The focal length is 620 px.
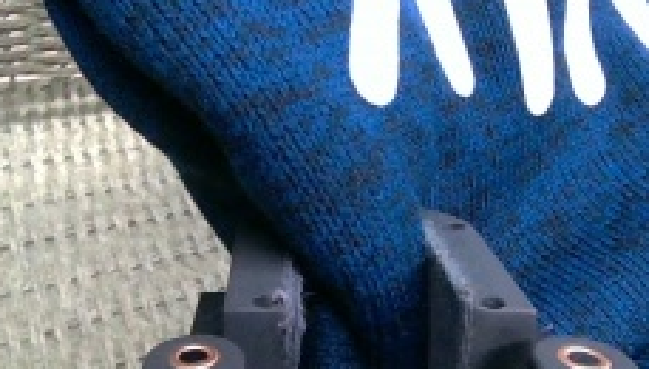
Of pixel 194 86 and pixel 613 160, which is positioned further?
pixel 613 160

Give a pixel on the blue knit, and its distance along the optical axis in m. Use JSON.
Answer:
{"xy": [579, 180], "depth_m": 0.131}

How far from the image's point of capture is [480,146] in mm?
117

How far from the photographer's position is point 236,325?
0.074 meters

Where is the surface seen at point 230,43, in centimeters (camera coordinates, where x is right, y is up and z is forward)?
(-1.2, 1.8, 8.2)

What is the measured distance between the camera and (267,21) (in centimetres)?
8.6

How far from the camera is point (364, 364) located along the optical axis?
8.9 cm

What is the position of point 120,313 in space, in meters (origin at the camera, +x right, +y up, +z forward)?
(-0.098, -0.062, 0.287)

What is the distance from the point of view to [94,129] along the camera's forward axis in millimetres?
356

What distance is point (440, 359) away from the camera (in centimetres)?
8.2

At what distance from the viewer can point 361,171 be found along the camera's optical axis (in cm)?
8.6

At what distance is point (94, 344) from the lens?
0.897 feet

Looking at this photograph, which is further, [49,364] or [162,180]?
[162,180]

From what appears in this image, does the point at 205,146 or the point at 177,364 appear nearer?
the point at 177,364

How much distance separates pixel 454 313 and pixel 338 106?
32mm

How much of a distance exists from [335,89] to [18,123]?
31.1cm

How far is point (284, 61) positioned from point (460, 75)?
0.040 meters

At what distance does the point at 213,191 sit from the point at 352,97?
28 mm
